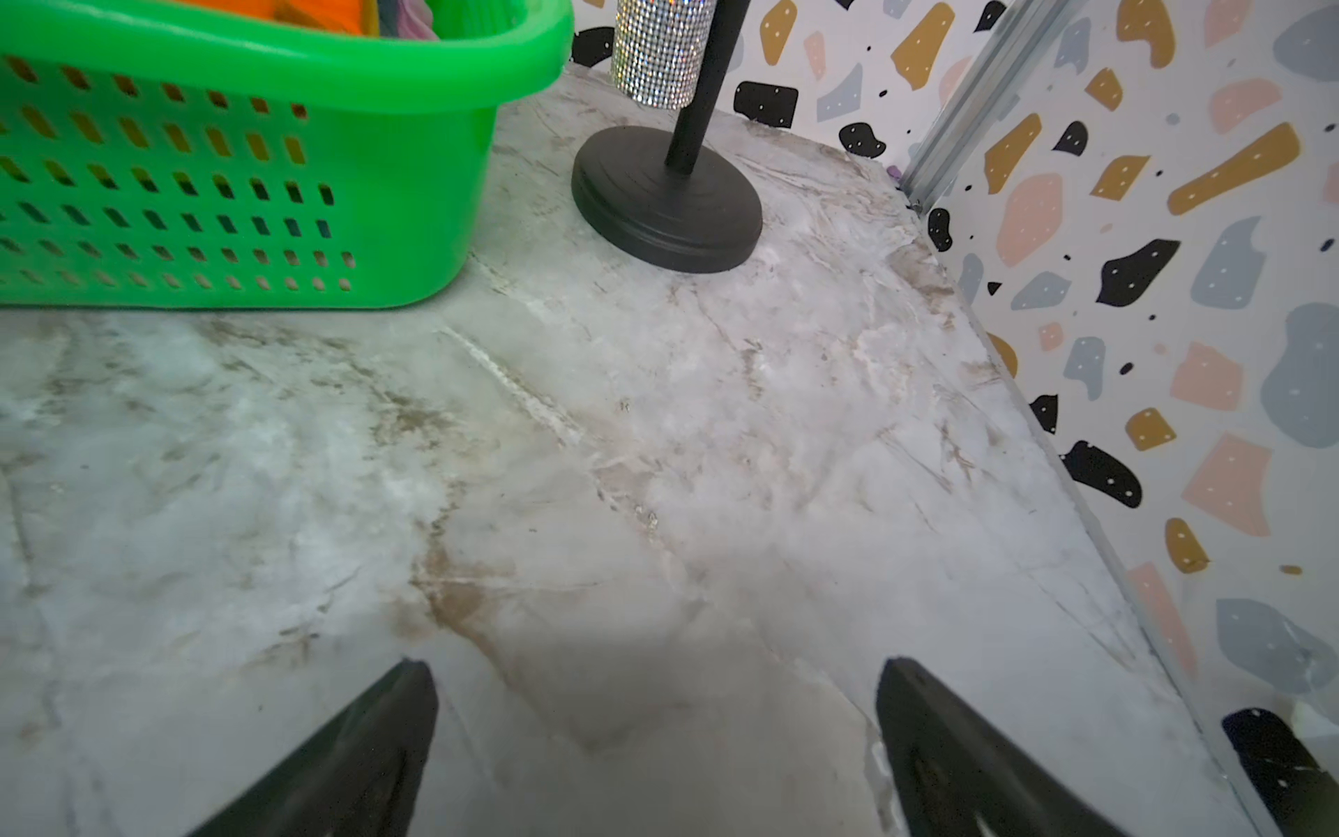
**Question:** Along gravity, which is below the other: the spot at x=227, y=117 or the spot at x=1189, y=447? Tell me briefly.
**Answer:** The spot at x=1189, y=447 is lower.

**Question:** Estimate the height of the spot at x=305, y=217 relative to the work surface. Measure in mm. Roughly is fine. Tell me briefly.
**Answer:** It's 48 mm up.

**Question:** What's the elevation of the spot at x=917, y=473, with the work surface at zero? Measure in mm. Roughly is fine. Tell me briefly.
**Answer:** It's 0 mm up.

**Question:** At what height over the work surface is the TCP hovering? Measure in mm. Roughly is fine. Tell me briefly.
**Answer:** The tips are 42 mm up.

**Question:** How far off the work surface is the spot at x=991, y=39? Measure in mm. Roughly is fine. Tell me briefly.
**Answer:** It's 93 mm up.

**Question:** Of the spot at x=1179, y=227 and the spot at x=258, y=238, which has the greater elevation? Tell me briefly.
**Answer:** The spot at x=1179, y=227 is higher.

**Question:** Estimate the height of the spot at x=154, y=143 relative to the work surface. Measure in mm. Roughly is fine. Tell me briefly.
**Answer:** Its height is 67 mm.

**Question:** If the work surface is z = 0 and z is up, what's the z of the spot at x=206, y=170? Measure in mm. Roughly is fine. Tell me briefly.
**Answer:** Its height is 61 mm.

